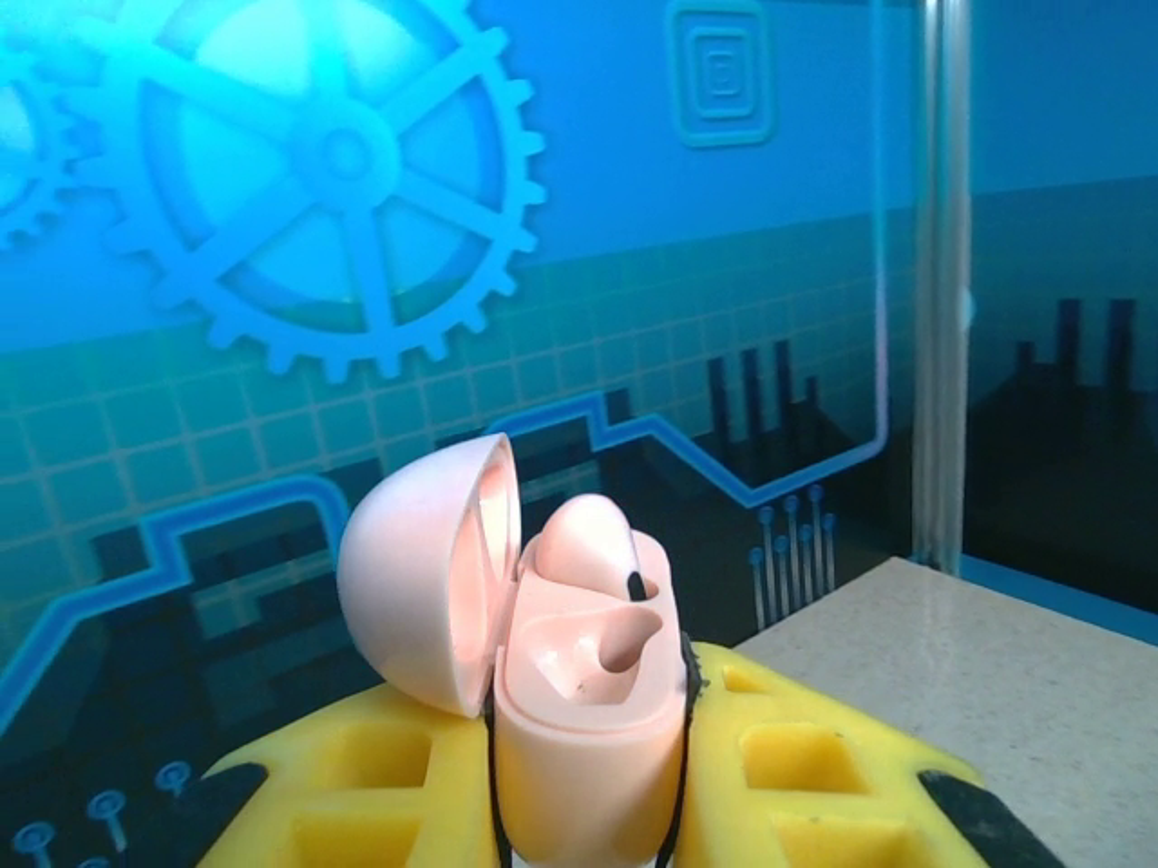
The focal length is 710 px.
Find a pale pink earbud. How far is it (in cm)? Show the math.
Position in the image: (585, 550)
Edge pixels: (544, 530), (635, 552)
Size in pixels = √((635 − 544)² + (552 − 530)²) = 94 px
Actual size ≈ 1.2 cm
Distance from the camera = focal length × actual size / size in pixels = 710 × 1.2 / 94 = 9.1 cm
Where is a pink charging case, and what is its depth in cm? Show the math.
Position in the image: (569, 622)
Edge pixels: (407, 466), (674, 808)
Size in pixels = √((674 − 407)² + (808 − 466)²) = 434 px
Actual size ≈ 4.7 cm
Distance from the camera = focal length × actual size / size in pixels = 710 × 4.7 / 434 = 7.7 cm
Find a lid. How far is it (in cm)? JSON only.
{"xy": [427, 559], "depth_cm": 6.8}
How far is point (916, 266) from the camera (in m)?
0.763
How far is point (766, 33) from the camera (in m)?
0.606
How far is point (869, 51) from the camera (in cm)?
67.4
